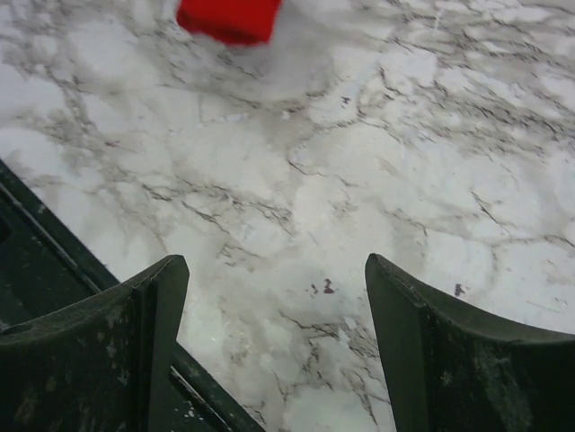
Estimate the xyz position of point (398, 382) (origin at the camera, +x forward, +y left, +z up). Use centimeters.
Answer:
(10.6, -3.3, -5.0)

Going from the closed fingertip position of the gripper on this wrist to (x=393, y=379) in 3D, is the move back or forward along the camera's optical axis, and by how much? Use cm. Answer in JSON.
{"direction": "back", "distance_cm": 3.8}

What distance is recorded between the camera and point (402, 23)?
0.27 metres

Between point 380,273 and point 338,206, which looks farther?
point 338,206

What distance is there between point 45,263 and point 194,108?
0.578 ft

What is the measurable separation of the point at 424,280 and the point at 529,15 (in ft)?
0.67

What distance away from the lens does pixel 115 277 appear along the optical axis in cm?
26.6

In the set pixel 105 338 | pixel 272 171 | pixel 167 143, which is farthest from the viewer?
pixel 167 143

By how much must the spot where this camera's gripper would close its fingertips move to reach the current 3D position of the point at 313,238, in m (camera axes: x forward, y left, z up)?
(0.090, -0.021, 0.006)

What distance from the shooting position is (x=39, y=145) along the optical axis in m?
0.32

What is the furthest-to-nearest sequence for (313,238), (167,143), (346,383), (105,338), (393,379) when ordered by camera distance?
(167,143), (313,238), (346,383), (393,379), (105,338)

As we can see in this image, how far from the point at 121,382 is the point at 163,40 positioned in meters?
0.32

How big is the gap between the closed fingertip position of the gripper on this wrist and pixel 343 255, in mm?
92

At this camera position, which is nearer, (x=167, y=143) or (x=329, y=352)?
(x=329, y=352)

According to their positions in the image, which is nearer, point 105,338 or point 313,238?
point 105,338

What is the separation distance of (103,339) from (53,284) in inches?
9.61

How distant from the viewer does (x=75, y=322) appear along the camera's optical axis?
78 mm

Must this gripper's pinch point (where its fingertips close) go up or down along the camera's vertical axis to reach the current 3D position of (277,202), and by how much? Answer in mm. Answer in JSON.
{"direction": "up", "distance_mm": 31}

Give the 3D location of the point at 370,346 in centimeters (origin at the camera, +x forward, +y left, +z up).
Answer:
(21.3, -4.9, -7.8)

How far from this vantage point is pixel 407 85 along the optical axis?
25.4 cm

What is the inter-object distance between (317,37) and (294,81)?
4.4cm

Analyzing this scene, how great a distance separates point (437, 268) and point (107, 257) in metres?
0.24

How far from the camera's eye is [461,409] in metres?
0.07

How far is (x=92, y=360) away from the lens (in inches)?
3.06

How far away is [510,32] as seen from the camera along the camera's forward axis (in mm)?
248

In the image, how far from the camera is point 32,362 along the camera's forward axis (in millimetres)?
60

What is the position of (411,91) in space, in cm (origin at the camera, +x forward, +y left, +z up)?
(25.2, -8.8, 9.2)
